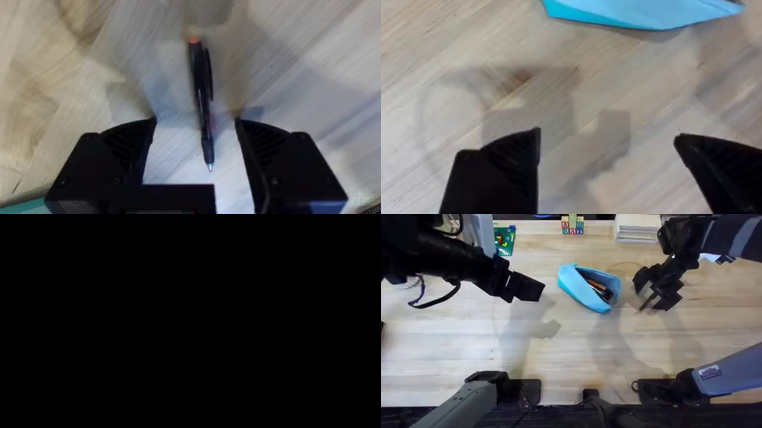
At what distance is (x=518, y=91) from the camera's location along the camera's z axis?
37.7 centimetres

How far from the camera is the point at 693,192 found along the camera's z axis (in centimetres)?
42.6

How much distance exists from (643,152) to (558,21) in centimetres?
20.7

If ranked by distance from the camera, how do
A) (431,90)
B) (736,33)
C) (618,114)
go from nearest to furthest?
(431,90) → (618,114) → (736,33)

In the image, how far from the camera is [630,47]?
16.13 inches

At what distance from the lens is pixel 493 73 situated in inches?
14.62

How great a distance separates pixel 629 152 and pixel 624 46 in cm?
14.1

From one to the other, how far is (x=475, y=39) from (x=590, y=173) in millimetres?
226

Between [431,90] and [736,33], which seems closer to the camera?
[431,90]

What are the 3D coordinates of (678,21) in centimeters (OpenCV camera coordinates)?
(13.1, -10.7, 39.4)

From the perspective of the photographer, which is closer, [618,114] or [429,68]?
[429,68]

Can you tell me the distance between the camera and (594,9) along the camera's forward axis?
36.9 centimetres

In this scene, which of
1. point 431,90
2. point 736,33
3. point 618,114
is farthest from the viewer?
point 736,33

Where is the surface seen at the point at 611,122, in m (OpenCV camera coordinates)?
(0.053, 0.021, 0.403)

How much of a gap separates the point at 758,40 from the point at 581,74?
257 mm

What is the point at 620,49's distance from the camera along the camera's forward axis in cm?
40.7

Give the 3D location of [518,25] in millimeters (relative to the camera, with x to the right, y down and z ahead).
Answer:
(-67, -104, 379)

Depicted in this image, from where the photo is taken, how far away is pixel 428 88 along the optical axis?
1.163 feet

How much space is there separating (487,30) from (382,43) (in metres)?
0.126

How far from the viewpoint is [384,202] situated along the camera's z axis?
341 millimetres

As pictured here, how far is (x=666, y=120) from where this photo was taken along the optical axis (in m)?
0.419

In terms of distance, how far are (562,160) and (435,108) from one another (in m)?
0.172

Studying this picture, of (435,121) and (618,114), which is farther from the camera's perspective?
(618,114)
